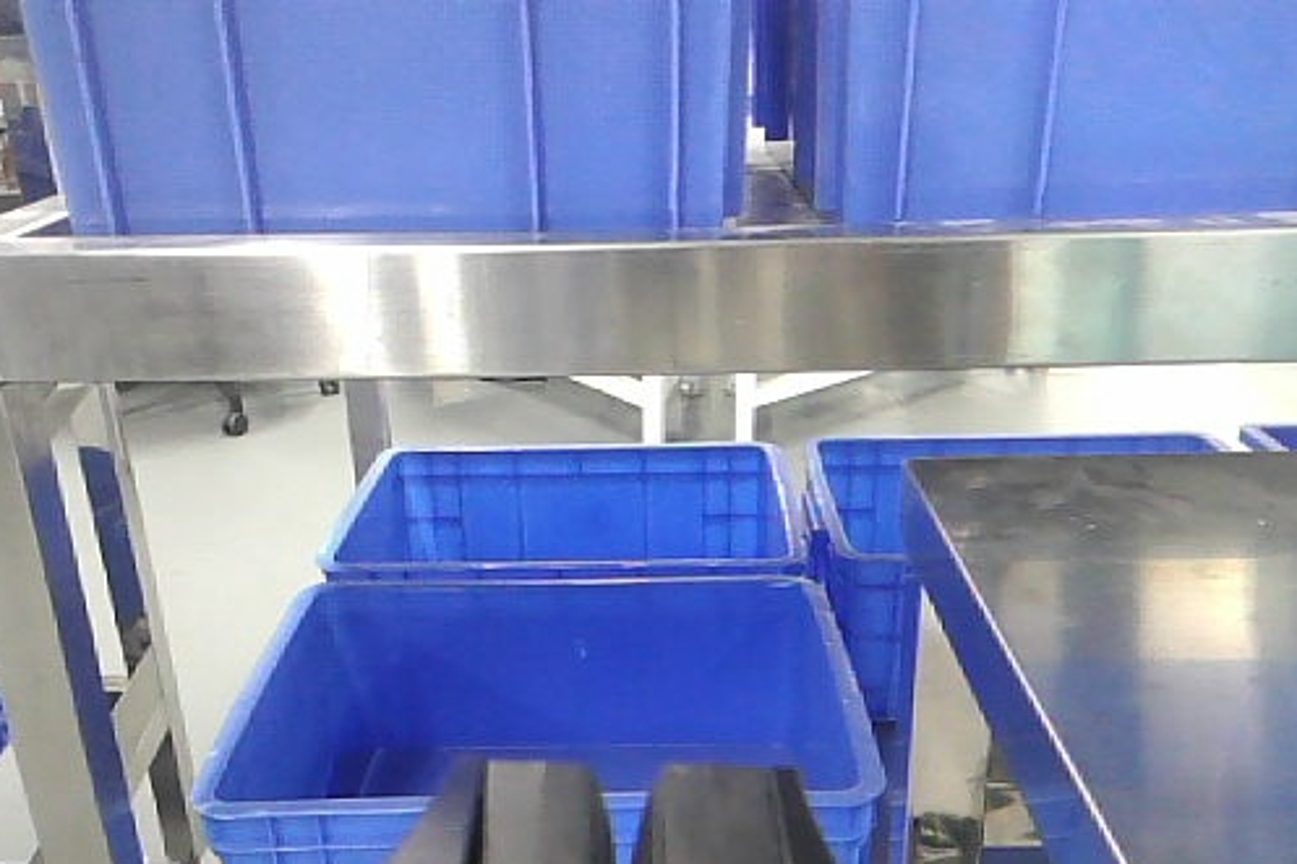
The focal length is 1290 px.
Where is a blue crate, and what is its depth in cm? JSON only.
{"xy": [625, 677], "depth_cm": 106.6}
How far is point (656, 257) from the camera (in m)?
0.555
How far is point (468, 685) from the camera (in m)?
1.075
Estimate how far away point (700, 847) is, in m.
0.100
